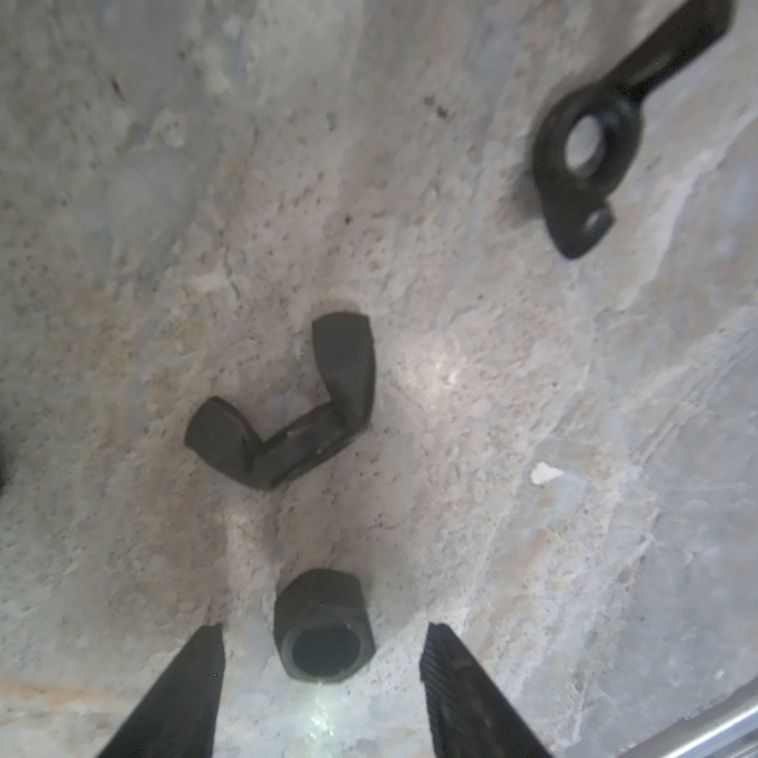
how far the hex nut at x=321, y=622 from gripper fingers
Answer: 0.3 inches
